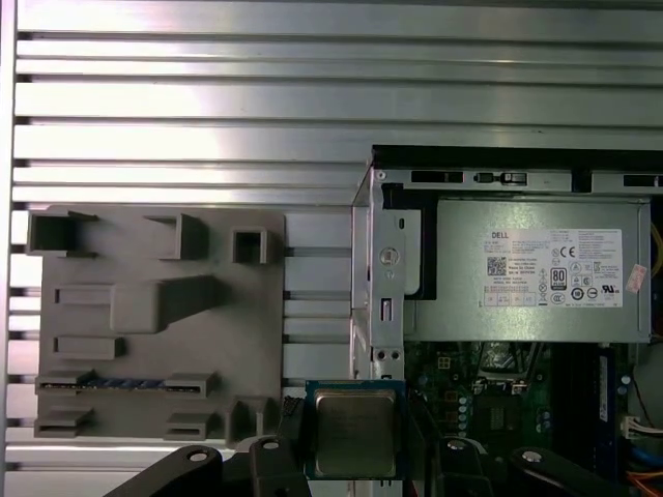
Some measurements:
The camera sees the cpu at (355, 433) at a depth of 5.7 inches.
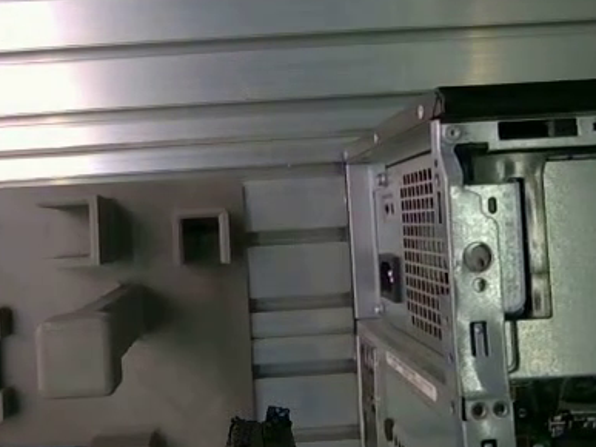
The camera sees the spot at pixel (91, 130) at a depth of 14.2 inches.
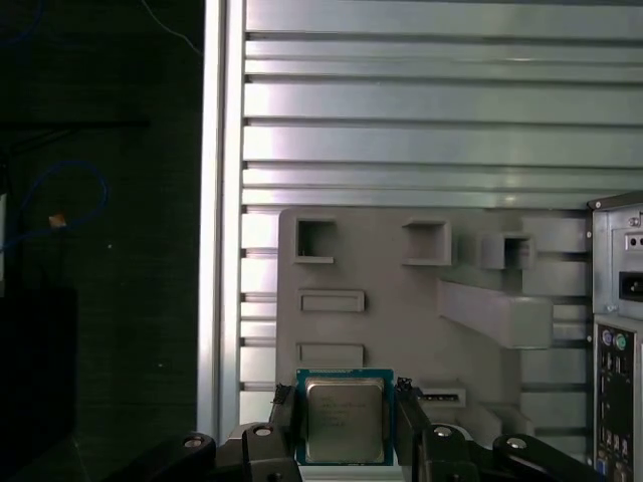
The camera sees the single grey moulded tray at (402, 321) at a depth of 13.8 inches.
